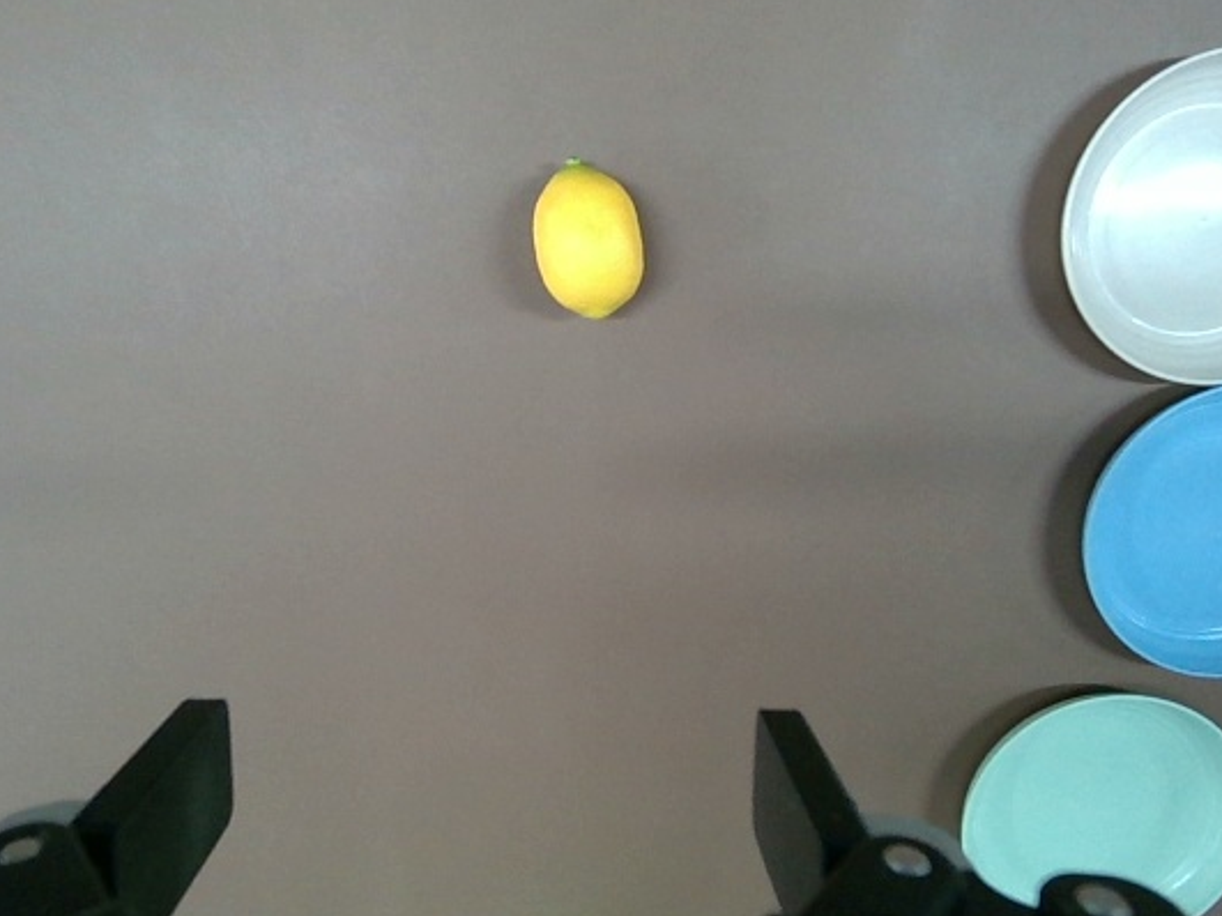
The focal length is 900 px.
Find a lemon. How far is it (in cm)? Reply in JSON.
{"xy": [587, 240], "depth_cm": 49.6}
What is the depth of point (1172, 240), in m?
0.546
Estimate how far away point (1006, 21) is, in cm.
52.9
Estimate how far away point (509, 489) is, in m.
0.588
